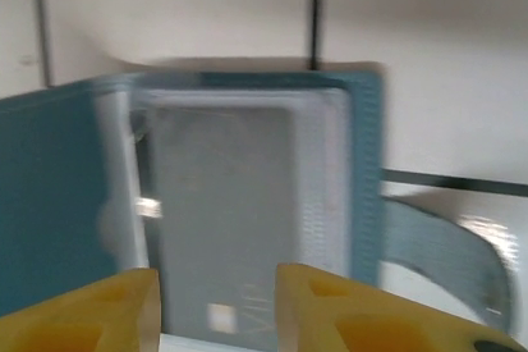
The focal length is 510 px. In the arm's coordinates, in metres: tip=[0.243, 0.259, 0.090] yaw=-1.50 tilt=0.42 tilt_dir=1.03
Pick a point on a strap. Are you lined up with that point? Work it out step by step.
Strap: at (449, 242)
Going straight down, the gripper lands at: (293, 167)
Gap right in the picture ≈ 0.047 m
Gap up in the picture ≈ -0.023 m
Picture right, in the arm's axes = (cos(yaw), sin(yaw)) = (cos(-1.50), sin(-1.50)) = (0.071, -0.997)
Picture up, in the arm's axes = (-sin(yaw), cos(yaw)) = (0.997, 0.071)
Move = gap right × picture right + gap up × picture up = 0.047 × (0.071, -0.997) + (-0.023) × (0.997, 0.071) = (-0.020, -0.048) m
Goal = tip + move = (0.243, 0.259) + (-0.020, -0.048) = (0.223, 0.211) m
Distance to move = √((-0.020)² + (-0.048)²) = 0.052 m
Lined up (within 0.02 m)? 0.052 ≥ 0.02, so no
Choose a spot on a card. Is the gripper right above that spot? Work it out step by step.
Card: at (219, 204)
Going straight down, the gripper lands at: (293, 167)
Gap right in the picture ≈ -0.025 m
Gap up in the picture ≈ -0.016 m
Picture right, in the arm's axes = (cos(yaw), sin(yaw)) = (cos(-1.50), sin(-1.50)) = (0.071, -0.997)
Picture up, in the arm's axes = (-sin(yaw), cos(yaw)) = (0.997, 0.071)
Move = gap right × picture right + gap up × picture up = -0.025 × (0.071, -0.997) + (-0.016) × (0.997, 0.071) = (-0.018, 0.024) m
Goal = tip + move = (0.243, 0.259) + (-0.018, 0.024) = (0.225, 0.283) m
Distance to move = √((-0.018)² + 0.024²) = 0.030 m
Lined up (within 0.02 m)? 0.030 ≥ 0.02, so no
